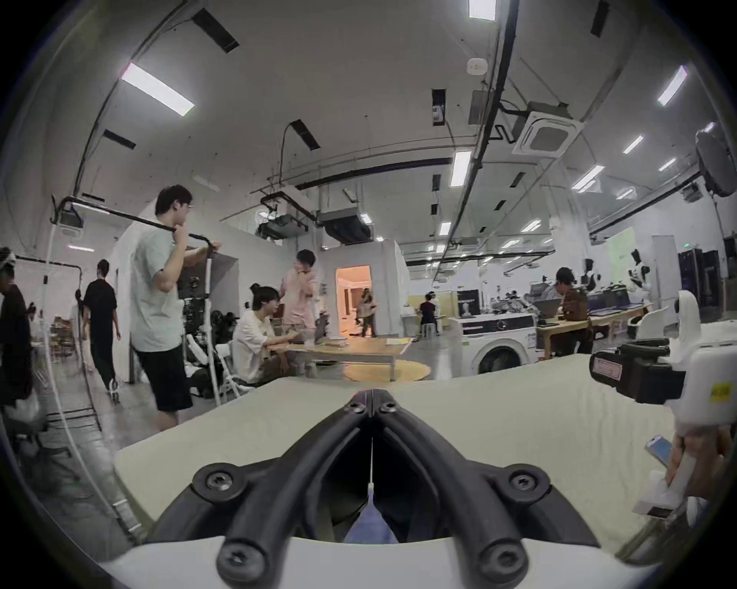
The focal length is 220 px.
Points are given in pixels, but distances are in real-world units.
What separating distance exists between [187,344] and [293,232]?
14.778 feet

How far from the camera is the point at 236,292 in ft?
14.427

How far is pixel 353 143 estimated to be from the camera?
4725 millimetres

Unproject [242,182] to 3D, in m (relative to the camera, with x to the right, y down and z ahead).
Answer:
(-3.970, -3.548, 5.520)

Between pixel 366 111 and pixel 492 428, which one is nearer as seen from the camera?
pixel 492 428

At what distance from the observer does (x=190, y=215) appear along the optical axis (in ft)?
10.571

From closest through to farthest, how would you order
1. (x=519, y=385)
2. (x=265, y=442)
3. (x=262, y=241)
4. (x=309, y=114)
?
1. (x=265, y=442)
2. (x=519, y=385)
3. (x=309, y=114)
4. (x=262, y=241)

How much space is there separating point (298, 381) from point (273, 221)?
5296mm

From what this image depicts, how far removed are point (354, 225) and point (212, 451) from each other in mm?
5763

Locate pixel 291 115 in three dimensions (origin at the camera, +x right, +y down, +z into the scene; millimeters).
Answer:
(-1693, -3918, 3518)

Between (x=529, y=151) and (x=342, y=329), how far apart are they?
6378 mm

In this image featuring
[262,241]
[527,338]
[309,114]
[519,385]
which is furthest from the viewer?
[262,241]

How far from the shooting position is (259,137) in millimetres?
3936

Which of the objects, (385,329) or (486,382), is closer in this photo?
(486,382)

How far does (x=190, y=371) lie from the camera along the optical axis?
1.998 metres

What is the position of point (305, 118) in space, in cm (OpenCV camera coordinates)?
(-139.8, -392.2, 368.2)

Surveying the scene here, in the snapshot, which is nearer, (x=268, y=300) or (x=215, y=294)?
(x=268, y=300)

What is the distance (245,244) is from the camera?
470.3 cm

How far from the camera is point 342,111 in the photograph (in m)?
3.611

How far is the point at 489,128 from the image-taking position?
246.4 centimetres

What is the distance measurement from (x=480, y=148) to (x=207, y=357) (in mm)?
5317

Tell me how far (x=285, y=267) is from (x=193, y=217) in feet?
10.218

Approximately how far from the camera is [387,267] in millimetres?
6576
